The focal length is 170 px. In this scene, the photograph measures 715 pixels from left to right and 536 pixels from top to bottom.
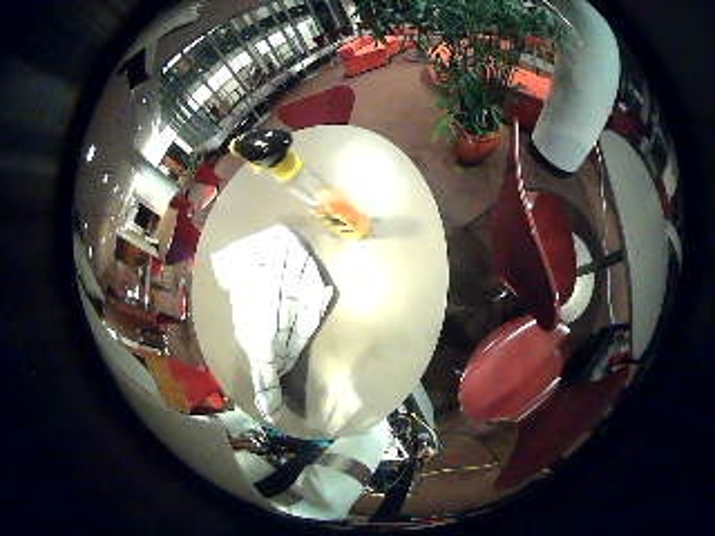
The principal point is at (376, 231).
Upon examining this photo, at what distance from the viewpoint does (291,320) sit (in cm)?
24.9

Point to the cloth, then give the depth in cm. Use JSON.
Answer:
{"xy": [273, 302], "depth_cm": 24.0}

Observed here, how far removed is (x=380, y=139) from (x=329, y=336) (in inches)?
17.74

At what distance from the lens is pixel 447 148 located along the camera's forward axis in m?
1.36

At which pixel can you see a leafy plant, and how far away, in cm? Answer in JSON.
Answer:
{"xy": [474, 90], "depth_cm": 65.5}

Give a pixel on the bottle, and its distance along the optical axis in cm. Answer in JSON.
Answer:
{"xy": [293, 179], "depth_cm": 16.8}

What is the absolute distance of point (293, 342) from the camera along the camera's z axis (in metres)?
0.24

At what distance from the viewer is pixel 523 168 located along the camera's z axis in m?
0.36

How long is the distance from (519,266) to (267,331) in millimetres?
513

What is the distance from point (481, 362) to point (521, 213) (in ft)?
1.81

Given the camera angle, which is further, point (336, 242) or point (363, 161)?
point (363, 161)

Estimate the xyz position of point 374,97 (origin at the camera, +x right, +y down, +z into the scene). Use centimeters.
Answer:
(-10.2, -186.9, 210.2)

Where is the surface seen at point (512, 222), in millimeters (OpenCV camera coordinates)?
(304, -5, 327)

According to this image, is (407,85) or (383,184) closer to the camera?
(383,184)

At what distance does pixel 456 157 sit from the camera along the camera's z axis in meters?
1.30

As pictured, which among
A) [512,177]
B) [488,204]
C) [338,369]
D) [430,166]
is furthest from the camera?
[430,166]

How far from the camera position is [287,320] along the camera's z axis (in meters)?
0.24

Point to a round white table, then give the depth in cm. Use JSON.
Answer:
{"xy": [392, 291], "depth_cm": 26.0}

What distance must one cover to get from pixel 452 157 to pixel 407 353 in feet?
4.78

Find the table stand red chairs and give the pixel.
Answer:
[526,336]

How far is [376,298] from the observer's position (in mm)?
261

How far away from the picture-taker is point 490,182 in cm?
114.1
